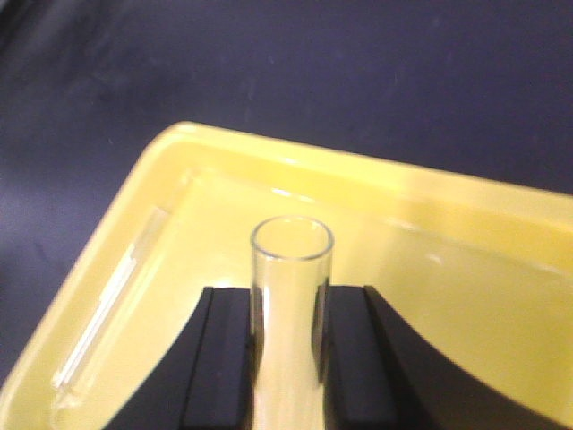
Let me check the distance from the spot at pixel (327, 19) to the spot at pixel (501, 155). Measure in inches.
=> Approx. 7.9 in.
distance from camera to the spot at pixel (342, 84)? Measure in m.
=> Approx. 0.324 m.
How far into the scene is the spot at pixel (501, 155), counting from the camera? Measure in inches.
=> Approx. 9.3 in.
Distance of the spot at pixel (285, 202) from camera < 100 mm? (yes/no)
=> No.
